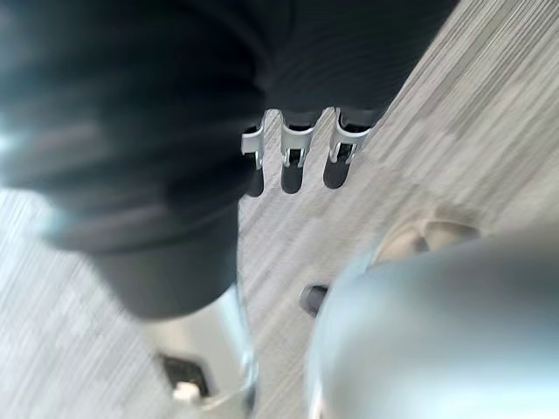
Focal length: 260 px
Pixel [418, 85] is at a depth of 56 cm.
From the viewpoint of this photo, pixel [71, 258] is 93 cm away.
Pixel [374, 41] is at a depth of 7 cm.
